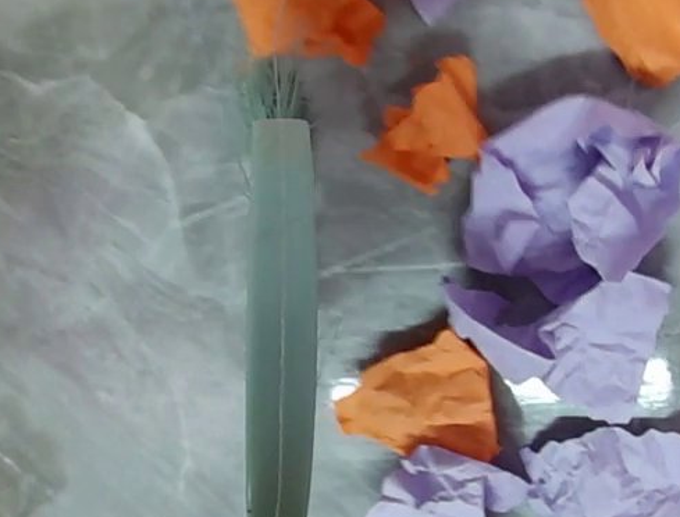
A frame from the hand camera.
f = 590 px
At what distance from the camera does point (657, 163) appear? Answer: 14 centimetres.
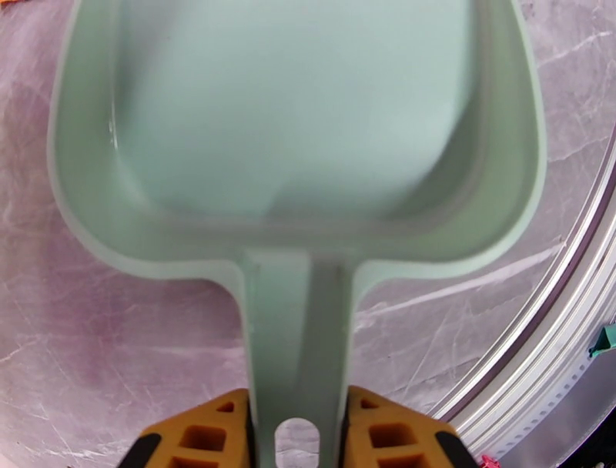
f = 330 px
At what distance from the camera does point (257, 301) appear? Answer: 7 centimetres.
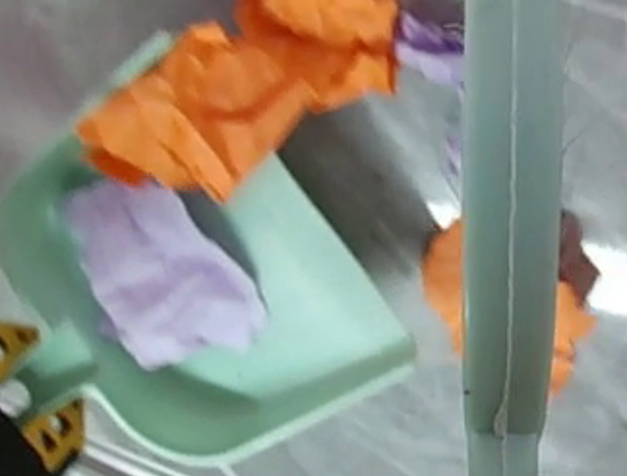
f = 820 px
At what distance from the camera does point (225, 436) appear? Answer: 34 centimetres.
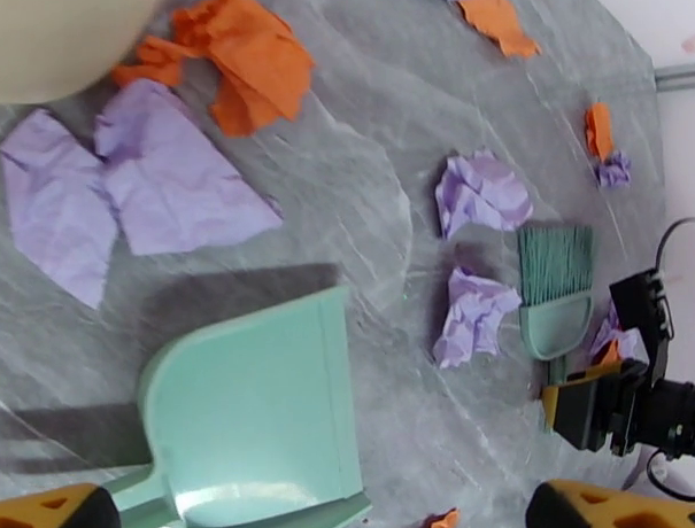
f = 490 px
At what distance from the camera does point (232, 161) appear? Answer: 23 centimetres.
